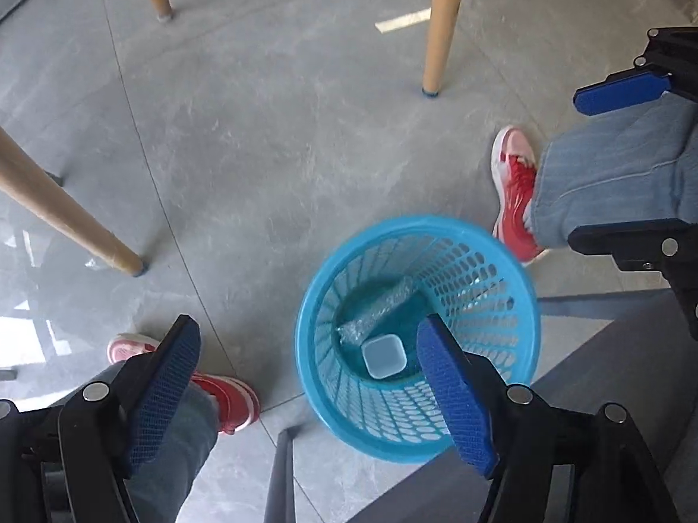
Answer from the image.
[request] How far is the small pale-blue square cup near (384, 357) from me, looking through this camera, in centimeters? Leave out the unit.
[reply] 51.9
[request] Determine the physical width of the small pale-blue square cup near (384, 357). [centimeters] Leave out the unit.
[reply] 6.4
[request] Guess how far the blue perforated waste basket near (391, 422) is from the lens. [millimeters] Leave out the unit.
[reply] 392
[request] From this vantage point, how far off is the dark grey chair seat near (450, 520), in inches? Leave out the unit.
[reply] 4.8
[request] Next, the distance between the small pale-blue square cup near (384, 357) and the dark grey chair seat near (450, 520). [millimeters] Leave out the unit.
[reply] 402
